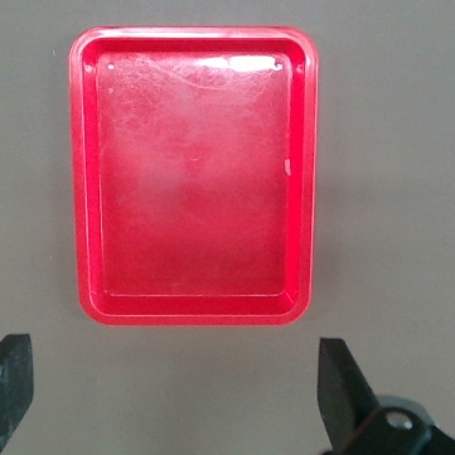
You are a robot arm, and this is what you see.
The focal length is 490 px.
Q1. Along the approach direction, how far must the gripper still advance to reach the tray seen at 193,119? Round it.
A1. Approx. 40 cm

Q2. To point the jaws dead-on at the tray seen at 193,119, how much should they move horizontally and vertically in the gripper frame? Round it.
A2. Left: 1 cm and up: 7 cm

